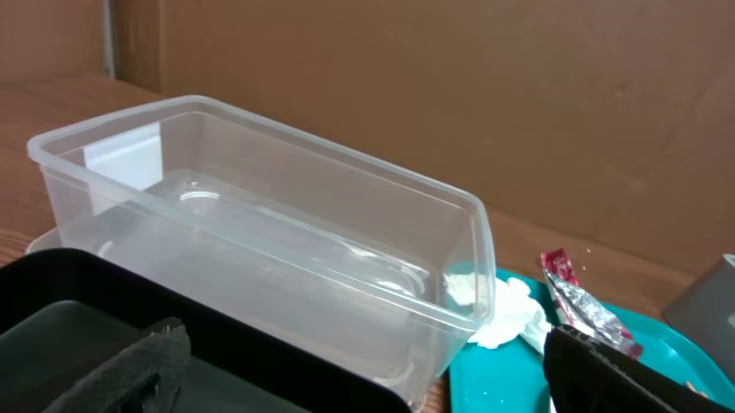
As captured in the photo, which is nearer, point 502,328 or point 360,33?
point 502,328

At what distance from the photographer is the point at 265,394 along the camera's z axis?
244 mm

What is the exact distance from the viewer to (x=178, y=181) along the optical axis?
0.388 meters

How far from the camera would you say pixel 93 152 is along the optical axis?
0.279m

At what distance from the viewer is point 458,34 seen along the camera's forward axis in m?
0.515

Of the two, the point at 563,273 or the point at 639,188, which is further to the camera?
the point at 639,188

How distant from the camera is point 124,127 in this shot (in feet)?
0.993

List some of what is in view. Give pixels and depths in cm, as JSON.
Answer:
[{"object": "tissue", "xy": [504, 312], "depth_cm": 34.7}]

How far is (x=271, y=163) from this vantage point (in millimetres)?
392

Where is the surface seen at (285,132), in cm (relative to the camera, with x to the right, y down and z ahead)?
(-8.3, -7.6, 37.5)

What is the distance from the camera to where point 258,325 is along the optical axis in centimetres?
29.0

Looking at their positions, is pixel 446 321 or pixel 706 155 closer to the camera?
pixel 446 321

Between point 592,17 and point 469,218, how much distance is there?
0.344 meters

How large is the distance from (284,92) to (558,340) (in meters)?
0.587

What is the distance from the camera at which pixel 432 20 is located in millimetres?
513

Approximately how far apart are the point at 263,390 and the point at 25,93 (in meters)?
0.536

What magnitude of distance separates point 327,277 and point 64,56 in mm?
630

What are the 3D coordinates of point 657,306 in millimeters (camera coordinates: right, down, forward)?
(392, 134, 501)
